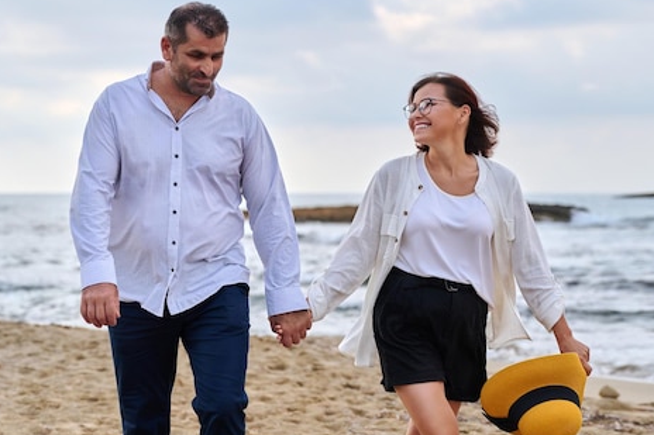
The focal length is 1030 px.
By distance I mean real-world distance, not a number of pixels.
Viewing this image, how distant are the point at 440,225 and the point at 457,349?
463 mm

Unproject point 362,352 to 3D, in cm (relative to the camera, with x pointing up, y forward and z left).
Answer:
(-53, 402, -14)

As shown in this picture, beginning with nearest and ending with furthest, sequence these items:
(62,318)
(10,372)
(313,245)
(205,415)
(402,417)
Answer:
(205,415) → (402,417) → (10,372) → (62,318) → (313,245)

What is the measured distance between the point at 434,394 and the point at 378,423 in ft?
12.5

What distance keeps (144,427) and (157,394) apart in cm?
13

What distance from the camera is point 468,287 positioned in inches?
152

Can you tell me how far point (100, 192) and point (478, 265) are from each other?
1.42 meters

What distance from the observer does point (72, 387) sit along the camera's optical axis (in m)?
8.43

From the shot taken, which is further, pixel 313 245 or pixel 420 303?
pixel 313 245

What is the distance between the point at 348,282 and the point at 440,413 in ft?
2.22

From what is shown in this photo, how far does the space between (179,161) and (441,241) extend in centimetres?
102

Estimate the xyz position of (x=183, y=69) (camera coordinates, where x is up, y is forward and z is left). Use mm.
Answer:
(521, 3634, 504)

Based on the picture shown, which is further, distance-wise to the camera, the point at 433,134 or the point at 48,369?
the point at 48,369

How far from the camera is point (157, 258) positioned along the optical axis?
11.9 ft

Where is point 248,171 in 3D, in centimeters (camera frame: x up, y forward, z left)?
(17, 383, 29)

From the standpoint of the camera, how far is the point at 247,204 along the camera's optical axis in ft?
12.8

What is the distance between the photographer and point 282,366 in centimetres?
982

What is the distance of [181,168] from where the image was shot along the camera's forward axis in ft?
11.9

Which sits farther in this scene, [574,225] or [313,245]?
[574,225]

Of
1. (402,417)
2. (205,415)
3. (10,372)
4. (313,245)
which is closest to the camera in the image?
(205,415)

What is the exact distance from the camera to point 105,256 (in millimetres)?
3477

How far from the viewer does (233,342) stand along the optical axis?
3.59m

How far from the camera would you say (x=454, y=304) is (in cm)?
378
